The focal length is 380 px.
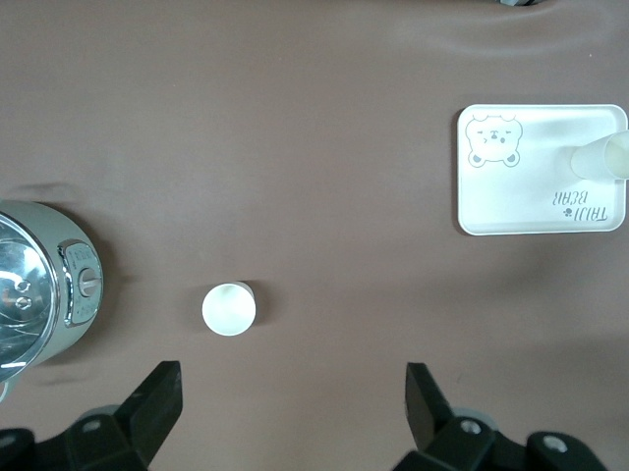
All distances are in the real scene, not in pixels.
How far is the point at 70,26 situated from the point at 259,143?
1.124ft

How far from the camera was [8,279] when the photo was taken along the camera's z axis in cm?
52.6

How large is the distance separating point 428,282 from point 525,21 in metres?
0.477

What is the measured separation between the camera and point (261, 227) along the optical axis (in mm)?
633

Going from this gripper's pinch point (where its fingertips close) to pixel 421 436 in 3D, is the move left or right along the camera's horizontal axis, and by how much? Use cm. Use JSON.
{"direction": "right", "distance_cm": 4.6}

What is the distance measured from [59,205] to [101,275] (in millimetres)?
142

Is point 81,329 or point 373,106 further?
point 373,106

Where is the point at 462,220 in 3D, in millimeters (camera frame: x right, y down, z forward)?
(249, -34, 653)

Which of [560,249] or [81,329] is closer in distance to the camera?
[81,329]

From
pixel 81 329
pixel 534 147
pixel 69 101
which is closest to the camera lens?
pixel 81 329

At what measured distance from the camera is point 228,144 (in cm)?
62.1

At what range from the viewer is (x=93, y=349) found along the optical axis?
62.3 centimetres

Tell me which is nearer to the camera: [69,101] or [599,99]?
[69,101]

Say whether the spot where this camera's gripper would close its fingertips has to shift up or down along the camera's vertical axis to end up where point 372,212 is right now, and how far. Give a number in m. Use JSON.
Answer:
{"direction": "up", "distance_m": 0.109}

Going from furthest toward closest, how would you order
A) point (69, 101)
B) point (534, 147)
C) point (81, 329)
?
point (534, 147)
point (69, 101)
point (81, 329)

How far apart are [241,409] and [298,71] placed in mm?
577

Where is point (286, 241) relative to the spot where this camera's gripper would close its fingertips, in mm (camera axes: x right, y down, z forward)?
(-42, -59, 473)

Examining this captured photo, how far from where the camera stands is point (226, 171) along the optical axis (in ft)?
2.044

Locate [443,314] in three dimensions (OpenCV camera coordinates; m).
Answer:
(0.221, 0.131, 0.665)

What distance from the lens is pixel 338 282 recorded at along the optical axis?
648 millimetres

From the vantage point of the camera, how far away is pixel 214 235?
62.8cm

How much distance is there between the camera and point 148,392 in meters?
0.126

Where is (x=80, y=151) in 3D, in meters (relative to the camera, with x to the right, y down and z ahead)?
(-0.379, -0.141, 0.603)

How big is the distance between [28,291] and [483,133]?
0.740 metres

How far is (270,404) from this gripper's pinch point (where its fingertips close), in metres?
0.539

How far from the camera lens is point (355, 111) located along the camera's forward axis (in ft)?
2.078

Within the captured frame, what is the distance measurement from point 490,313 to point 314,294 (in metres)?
0.316
